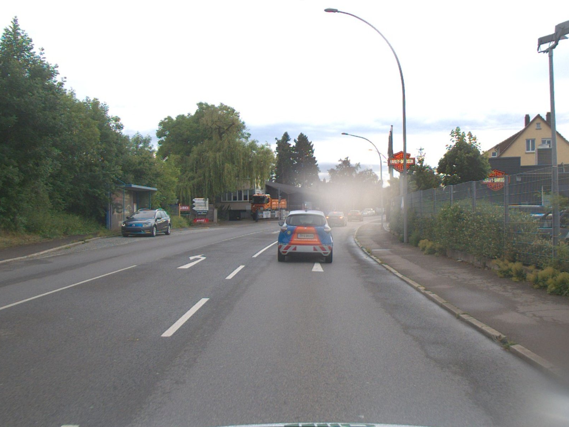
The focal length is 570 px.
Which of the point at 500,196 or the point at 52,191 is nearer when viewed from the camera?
the point at 500,196

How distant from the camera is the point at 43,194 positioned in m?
27.5

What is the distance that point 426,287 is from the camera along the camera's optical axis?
36.8 feet

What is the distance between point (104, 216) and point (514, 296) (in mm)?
31904

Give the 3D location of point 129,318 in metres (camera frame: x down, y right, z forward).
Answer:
(1.40, -2.18, 8.12)

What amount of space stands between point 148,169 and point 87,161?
17.6 ft

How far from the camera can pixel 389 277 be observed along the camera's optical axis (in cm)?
1338

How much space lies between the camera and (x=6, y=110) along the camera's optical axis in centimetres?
2374

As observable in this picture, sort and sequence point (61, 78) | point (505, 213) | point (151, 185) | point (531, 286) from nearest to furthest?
point (531, 286) < point (505, 213) < point (61, 78) < point (151, 185)

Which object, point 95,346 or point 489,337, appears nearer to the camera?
point 95,346

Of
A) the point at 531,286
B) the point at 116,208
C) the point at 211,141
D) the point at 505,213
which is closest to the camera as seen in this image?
the point at 531,286

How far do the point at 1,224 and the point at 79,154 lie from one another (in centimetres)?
986

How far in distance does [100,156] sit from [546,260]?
29.1 meters

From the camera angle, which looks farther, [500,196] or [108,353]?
[500,196]

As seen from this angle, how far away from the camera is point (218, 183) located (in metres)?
68.7

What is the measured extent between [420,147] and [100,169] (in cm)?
4879

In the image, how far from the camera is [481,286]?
1104cm

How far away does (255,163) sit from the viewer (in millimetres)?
70201

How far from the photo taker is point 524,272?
1143 centimetres

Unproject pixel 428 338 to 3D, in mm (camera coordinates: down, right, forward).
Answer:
(1470, 1785, 7061)

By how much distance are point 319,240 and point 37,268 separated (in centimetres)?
761

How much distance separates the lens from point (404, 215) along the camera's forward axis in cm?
2691

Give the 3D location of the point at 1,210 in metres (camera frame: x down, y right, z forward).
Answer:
(-0.10, -11.65, 24.00)
